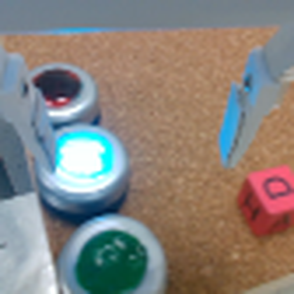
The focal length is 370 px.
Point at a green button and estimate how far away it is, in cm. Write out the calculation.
Position in the image: (113, 260)
Edges: (61, 253), (162, 253)
Size in the image = 162 - 61 = 101 px
Actual size ≈ 6.3 cm
Depth = focal length × actual size / size in the image = 370 × 6.3 / 101 = 23.1 cm
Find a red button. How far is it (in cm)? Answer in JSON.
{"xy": [64, 92], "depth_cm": 29.8}
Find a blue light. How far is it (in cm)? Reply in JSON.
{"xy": [85, 166], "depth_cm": 25.5}
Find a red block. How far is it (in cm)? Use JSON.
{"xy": [271, 197], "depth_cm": 26.2}
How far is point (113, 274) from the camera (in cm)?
20.9
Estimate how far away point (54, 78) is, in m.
0.306
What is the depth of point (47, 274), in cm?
66.2
